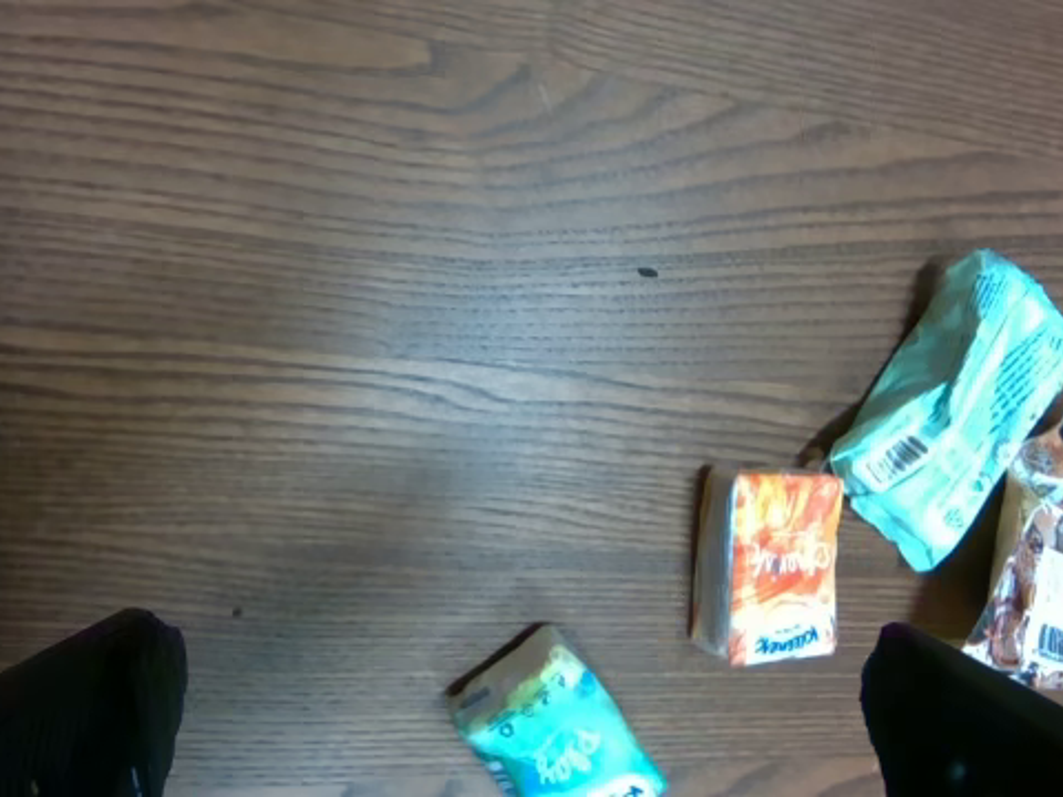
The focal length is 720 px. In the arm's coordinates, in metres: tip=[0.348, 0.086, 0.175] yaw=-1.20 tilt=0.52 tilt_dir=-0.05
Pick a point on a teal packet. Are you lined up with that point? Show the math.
Teal packet: pixel (975, 375)
Spot straight below the gripper: (406, 493)
Offset right in the picture ≈ 0.226 m
Offset up in the picture ≈ 0.049 m
Picture right, in the arm's axes = (cos(yaw), sin(yaw)) = (cos(-1.20), sin(-1.20)) = (0.362, -0.932)
Picture up, in the arm's axes = (-sin(yaw), cos(yaw)) = (0.932, 0.362)
Move = offset right × picture right + offset up × picture up = 0.226 × (0.362, -0.932) + 0.049 × (0.932, 0.362) = (0.127, -0.193) m
Target = tip + move = (0.348, 0.086) + (0.127, -0.193) = (0.475, -0.107) m
Distance to move = √(0.127² + (-0.193)²) = 0.231 m
Lined up (within 0.02 m)? 0.231 ≥ 0.02, so no
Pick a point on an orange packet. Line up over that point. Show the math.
Orange packet: pixel (765, 561)
Spot straight below the gripper: (406, 493)
Offset right in the picture ≈ 0.136 m
Offset up in the picture ≈ -0.025 m
Picture right, in the arm's axes = (cos(yaw), sin(yaw)) = (cos(-1.20), sin(-1.20)) = (0.362, -0.932)
Picture up, in the arm's axes = (-sin(yaw), cos(yaw)) = (0.932, 0.362)
Move = offset right × picture right + offset up × picture up = 0.136 × (0.362, -0.932) + (-0.025) × (0.932, 0.362) = (0.026, -0.136) m
Target = tip + move = (0.348, 0.086) + (0.026, -0.136) = (0.374, -0.050) m
Distance to move = √(0.026² + (-0.136)²) = 0.138 m
Lined up before moving (within 0.02 m)? 0.138 ≥ 0.02, so no
